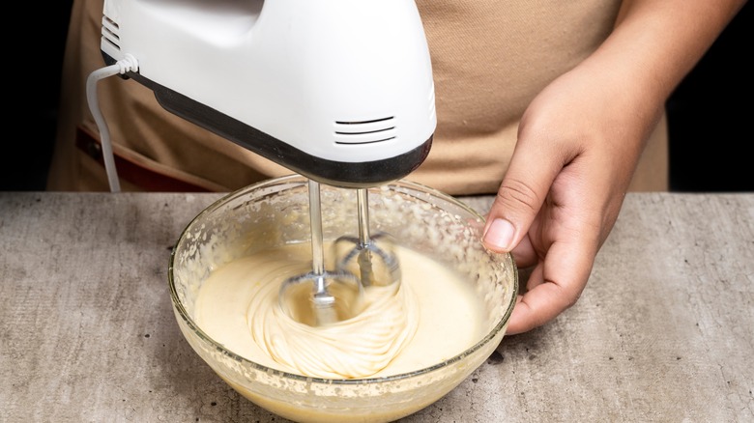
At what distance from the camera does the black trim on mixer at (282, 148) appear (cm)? Around 76.1 centimeters.
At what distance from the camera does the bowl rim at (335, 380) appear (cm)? Around 77.5 centimeters.
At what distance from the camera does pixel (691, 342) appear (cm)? Around 93.0 centimeters.
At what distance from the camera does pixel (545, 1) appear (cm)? Around 105.9 centimeters.
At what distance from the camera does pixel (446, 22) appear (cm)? Around 105.1 centimeters.
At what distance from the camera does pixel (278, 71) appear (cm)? Around 74.1 centimeters.
